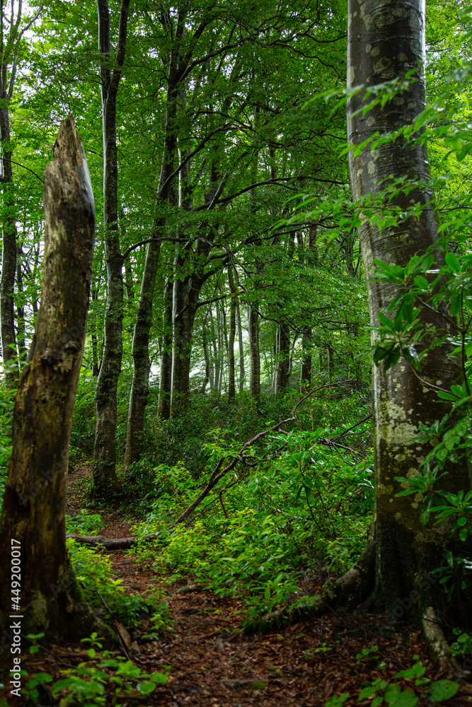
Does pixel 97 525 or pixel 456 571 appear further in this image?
pixel 97 525

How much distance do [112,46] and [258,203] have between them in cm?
557

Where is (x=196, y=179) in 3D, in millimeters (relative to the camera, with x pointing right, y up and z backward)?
(-1456, 6407, -14711)

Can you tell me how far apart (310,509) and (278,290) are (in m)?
8.32

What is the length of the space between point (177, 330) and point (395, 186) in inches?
415

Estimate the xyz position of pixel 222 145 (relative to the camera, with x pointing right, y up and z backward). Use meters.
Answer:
(-0.36, 5.63, -10.85)

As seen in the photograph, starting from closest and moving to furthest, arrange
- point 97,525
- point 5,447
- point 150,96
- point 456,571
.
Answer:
point 456,571, point 5,447, point 97,525, point 150,96

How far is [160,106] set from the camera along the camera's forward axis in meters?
10.5

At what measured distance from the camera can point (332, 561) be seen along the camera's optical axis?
3.36m

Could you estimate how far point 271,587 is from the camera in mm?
3428

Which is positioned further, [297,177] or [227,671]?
[297,177]

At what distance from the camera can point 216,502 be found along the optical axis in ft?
19.4

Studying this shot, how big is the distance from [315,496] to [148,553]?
225 cm

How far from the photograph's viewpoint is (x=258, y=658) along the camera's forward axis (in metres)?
2.94

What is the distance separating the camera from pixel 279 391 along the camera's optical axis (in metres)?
15.8

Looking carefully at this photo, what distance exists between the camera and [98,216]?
1561 centimetres

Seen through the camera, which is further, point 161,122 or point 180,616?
point 161,122

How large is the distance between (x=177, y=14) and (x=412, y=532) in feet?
42.9

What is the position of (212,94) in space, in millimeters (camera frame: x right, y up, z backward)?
(-573, 6369, -9836)

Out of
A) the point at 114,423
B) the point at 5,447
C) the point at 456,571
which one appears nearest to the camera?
the point at 456,571

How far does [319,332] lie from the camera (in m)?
11.8

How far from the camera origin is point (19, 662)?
215cm

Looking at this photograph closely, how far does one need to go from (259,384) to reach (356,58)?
11965 millimetres
